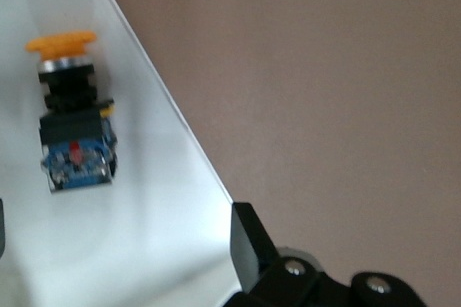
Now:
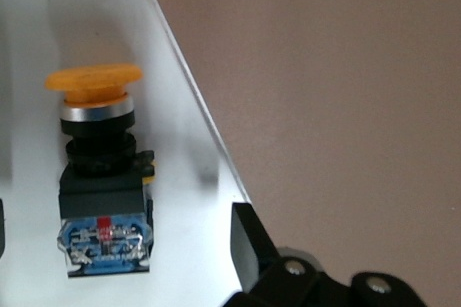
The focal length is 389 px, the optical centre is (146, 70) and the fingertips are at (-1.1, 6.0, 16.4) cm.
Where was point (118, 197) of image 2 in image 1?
[83, 126]
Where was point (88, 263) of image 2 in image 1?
[65, 180]
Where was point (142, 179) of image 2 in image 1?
[100, 111]
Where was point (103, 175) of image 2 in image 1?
[70, 111]
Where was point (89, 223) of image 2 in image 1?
[63, 148]
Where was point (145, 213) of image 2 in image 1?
[104, 137]
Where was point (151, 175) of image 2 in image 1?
[106, 108]
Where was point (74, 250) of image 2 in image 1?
[54, 171]
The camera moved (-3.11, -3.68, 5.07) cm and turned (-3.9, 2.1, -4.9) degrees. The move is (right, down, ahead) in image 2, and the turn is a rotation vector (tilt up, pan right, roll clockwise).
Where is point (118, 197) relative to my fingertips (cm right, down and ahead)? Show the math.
Match in image 1: (83, 126)
Lens distortion: small
Corrected for the turn = (83, 126) rotated by (3.9, -2.1, 4.9) degrees = (65, 93)
Shift in y = 93 − 197 = -104 px
Pixels from centre = 93 − 70 = 23 px
Depth = (focal length × move down − pixels from centre × move ahead) ÷ shift = (389 × (-3.68) − 23 × 5.07) ÷ (-104) = (-1431.52 − 116.61) ÷ (-104) = -1548.13 ÷ (-104) = 14.9 cm
Right of the camera = (x − centre x) × depth ÷ focal length = (118 − 146) × 14.9 ÷ 389 = -1.1 cm
Down from the camera = (y − centre y) × depth ÷ focal length = (197 − 70) × 14.9 ÷ 389 = 4.9 cm
From the fingertips = (right, down, depth) − fingertips = (-1.1, 4.9, 14.9) − (-1.1, 6.0, 16.4) = (0.0, -1.1, -1.5) cm
Is that point where the fingertips would close? maybe
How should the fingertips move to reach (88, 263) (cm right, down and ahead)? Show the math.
Match in image 1: (65, 180)
Lens distortion: small
Corrected for the turn = (65, 180) rotated by (3.9, -2.1, 4.9) degrees = (44, 145)
Shift in y = 145 − 263 = -118 px
Pixels from centre = 145 − 70 = 75 px
Depth = (focal length × move down − pixels from centre × move ahead) ÷ shift = (389 × (-3.68) − 75 × 5.07) ÷ (-118) = (-1431.52 − 380.25) ÷ (-118) = -1811.77 ÷ (-118) = 15.4 cm
Right of the camera = (x − centre x) × depth ÷ focal length = (88 − 146) × 15.4 ÷ 389 = -2.3 cm
Down from the camera = (y − centre y) × depth ÷ focal length = (263 − 70) × 15.4 ÷ 389 = 7.6 cm
From the fingertips = (right, down, depth) − fingertips = (-2.3, 7.6, 15.4) − (-1.1, 6.0, 16.4) = (-1.2, 1.6, -1.0) cm
Is that point where the fingertips would close? maybe
